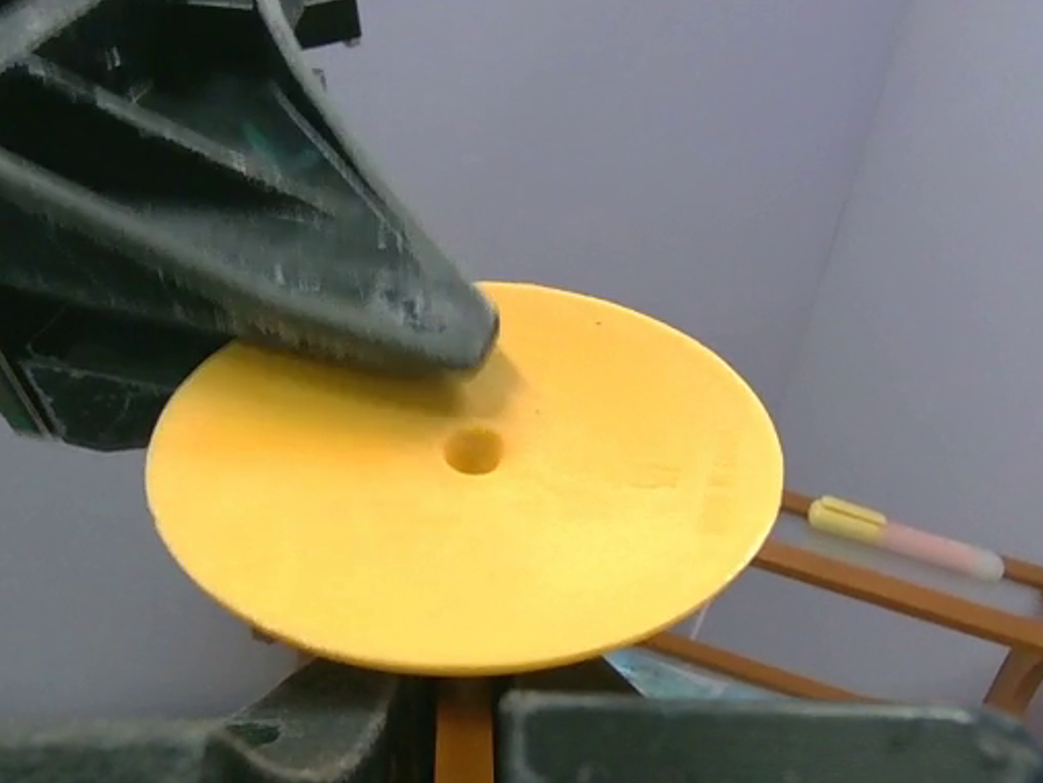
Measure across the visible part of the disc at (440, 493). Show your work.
Actual span ≈ 7.1 cm
Edges: (175, 557), (768, 416)
Apparent span = sqrt((768 - 175)^2 + (557 - 416)^2) = 610 px
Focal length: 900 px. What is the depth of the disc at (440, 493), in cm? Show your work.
Depth = focal length * actual span / apparent span = 900 * 7.1 / 610 = 10.5 cm
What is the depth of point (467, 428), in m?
0.112
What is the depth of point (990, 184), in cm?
63.6
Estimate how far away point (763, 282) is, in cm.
76.1
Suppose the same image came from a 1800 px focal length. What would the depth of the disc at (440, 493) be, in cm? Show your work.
Depth = focal length * actual span / apparent span = 1800 * 7.1 / 610 = 21.0 cm
